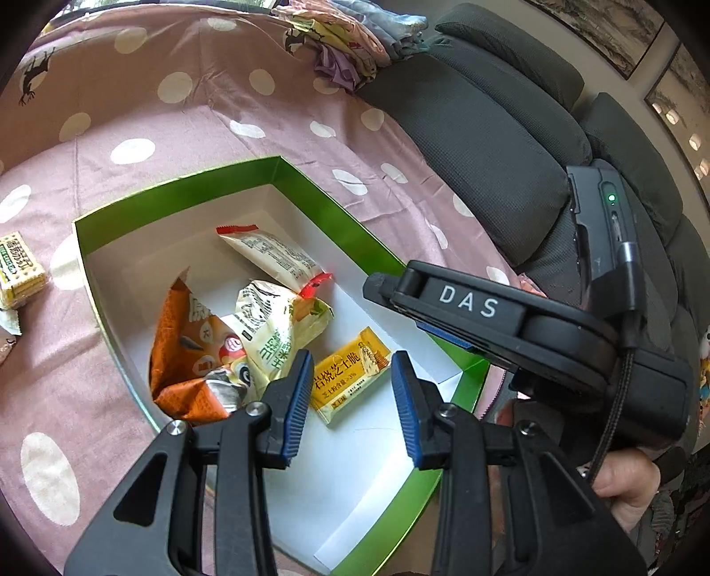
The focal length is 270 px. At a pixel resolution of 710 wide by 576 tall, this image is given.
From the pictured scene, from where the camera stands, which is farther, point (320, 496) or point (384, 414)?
point (384, 414)

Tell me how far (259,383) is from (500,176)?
2.215ft

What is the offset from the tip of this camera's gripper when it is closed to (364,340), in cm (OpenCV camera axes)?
(0.7, 0.9, 10.4)

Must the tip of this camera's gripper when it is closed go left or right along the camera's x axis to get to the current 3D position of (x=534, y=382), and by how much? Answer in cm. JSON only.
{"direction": "right", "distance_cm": 7.5}

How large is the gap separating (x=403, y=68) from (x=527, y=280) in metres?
0.702

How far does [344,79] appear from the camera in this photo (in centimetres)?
53.3

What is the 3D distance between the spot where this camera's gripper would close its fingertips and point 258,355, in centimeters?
6.6

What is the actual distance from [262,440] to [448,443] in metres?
0.055

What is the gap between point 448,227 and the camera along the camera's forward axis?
51.8cm

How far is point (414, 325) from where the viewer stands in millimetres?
237

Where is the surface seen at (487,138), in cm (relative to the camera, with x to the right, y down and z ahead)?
(34.0, -39.1, 56.5)

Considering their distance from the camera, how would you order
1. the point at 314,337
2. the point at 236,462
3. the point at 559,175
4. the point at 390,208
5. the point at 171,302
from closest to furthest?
the point at 236,462
the point at 171,302
the point at 314,337
the point at 390,208
the point at 559,175

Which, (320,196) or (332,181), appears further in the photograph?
(332,181)

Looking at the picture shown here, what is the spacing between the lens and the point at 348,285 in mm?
259

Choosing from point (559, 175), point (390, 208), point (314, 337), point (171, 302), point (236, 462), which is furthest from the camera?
point (559, 175)

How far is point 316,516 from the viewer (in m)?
0.138

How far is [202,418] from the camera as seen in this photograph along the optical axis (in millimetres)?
96

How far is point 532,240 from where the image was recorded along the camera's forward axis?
0.588 m

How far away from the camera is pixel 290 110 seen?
0.474m

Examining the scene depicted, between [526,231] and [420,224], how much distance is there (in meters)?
0.348

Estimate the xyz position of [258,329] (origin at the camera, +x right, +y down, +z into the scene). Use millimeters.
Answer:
(-62, 25, 165)

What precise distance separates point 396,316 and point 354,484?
0.150 metres

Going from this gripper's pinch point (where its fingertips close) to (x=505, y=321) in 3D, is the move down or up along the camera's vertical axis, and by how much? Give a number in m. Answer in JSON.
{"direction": "up", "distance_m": 0.026}

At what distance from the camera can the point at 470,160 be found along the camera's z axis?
57.2 cm

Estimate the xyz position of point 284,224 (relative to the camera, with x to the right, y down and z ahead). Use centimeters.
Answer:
(-7.5, -6.8, 27.3)

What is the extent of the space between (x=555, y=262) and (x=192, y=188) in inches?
30.60

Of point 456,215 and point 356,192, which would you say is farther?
point 456,215
